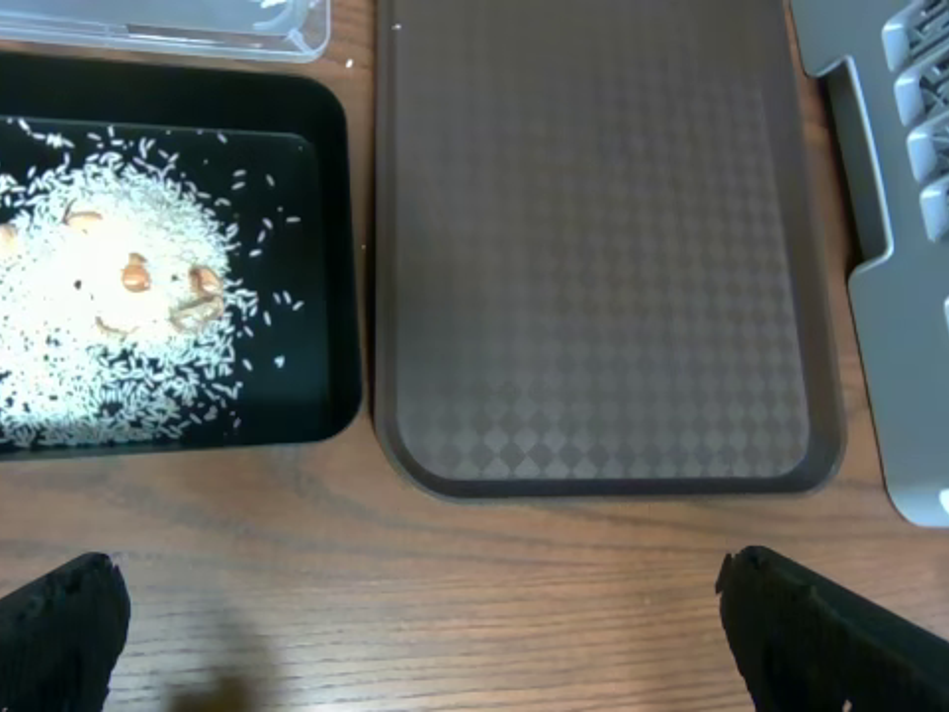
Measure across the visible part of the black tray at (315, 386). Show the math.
Real span ≈ 18.6 cm
Opposite edges: (55, 59), (72, 452)
Span in pixels = √((72 − 55)² + (452 − 59)²) = 393 px
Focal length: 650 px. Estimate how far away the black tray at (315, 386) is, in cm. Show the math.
Distance from the camera = focal length × real span / span in pixels = 650 × 18.6 / 393 = 30.8 cm
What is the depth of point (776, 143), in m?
0.451
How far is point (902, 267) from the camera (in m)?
0.408
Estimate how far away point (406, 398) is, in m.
0.344
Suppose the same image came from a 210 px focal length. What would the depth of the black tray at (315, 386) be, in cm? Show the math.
Distance from the camera = focal length × real span / span in pixels = 210 × 18.6 / 393 = 9.9 cm
